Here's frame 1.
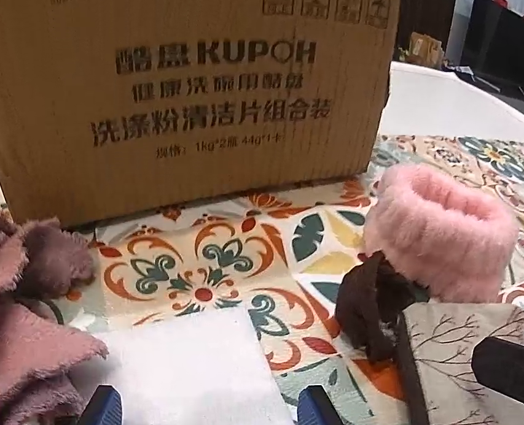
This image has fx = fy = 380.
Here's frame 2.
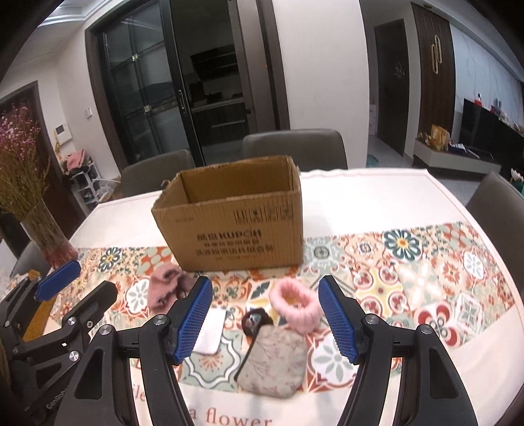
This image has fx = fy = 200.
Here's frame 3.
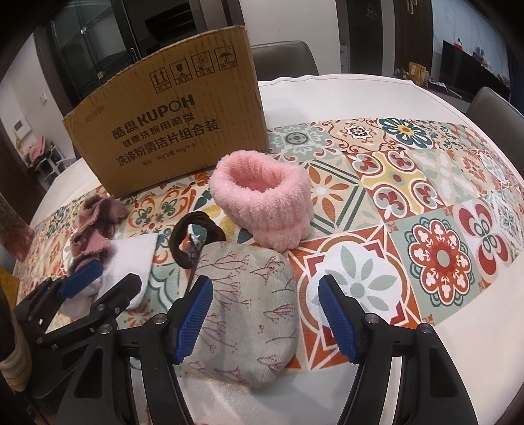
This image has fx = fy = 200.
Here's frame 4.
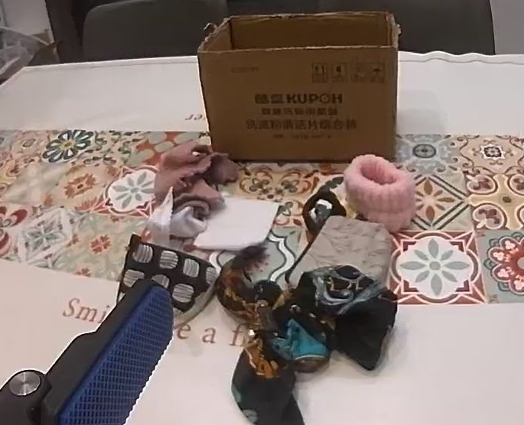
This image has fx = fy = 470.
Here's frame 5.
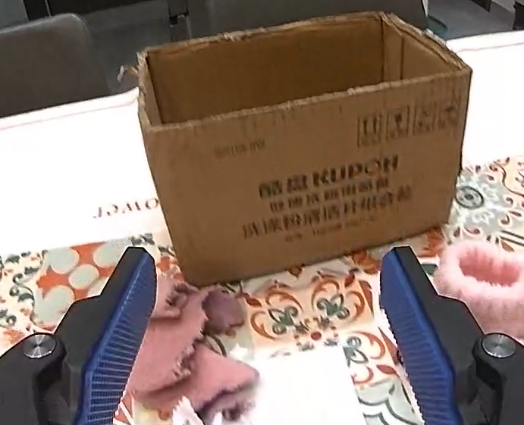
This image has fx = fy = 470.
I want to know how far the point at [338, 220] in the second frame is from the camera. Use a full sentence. Measured from the camera, the point at [338, 220] in the second frame is 17.0 inches away.
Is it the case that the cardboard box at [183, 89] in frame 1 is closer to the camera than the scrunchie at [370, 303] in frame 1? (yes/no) No
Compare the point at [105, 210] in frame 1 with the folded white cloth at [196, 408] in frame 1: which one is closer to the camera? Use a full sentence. Of the two, the point at [105, 210] in frame 1 and the folded white cloth at [196, 408] in frame 1, the one nearest the camera is the folded white cloth at [196, 408] in frame 1.
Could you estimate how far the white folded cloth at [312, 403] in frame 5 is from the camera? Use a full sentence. The estimated depth of the white folded cloth at [312, 403] in frame 5 from the camera is 11.5 inches.
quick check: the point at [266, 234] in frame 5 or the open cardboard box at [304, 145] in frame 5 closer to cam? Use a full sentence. The point at [266, 234] in frame 5 and the open cardboard box at [304, 145] in frame 5 differ in depth, and the closer of them is the open cardboard box at [304, 145] in frame 5.
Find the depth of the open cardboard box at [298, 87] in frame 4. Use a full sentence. From the lens, the open cardboard box at [298, 87] in frame 4 is about 20.5 inches away.
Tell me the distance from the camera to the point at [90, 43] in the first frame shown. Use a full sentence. From the look of it, the point at [90, 43] in the first frame shown is 5.6 inches from the camera.
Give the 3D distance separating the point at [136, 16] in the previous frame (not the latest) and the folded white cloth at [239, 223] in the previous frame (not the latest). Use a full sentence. The direct distance between the point at [136, 16] in the previous frame (not the latest) and the folded white cloth at [239, 223] in the previous frame (not the latest) works out to 27.1 inches.
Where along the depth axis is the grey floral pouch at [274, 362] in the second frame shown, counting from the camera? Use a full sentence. Looking through the camera, the grey floral pouch at [274, 362] in the second frame shown is about 8.7 inches away.
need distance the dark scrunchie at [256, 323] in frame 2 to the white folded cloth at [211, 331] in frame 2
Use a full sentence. Between the dark scrunchie at [256, 323] in frame 2 and the white folded cloth at [211, 331] in frame 2, the distance is 2.9 inches.
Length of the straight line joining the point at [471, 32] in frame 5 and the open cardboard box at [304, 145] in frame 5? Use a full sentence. The vector from the point at [471, 32] in frame 5 to the open cardboard box at [304, 145] in frame 5 has a length of 102.3 inches.
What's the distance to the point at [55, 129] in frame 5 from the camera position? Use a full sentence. The point at [55, 129] in frame 5 sits 23.2 inches from the camera.
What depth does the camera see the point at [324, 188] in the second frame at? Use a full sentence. Along the camera's viewing axis, the point at [324, 188] in the second frame is 21.2 inches out.
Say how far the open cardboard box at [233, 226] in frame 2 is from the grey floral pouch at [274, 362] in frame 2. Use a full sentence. Measured in 3D, the distance from the open cardboard box at [233, 226] in frame 2 to the grey floral pouch at [274, 362] in frame 2 is 7.9 inches.
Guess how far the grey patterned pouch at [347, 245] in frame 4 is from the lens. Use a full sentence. The camera sees the grey patterned pouch at [347, 245] in frame 4 at a depth of 17.9 inches.
